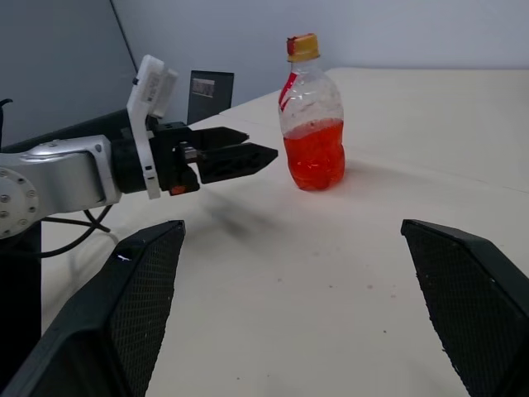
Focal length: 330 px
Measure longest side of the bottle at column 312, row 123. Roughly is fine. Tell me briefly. Looks like 6 inches.
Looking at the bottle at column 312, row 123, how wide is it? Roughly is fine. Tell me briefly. About 3 inches, judging by the image.
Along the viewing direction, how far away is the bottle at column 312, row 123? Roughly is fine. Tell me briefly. Roughly 13 inches.
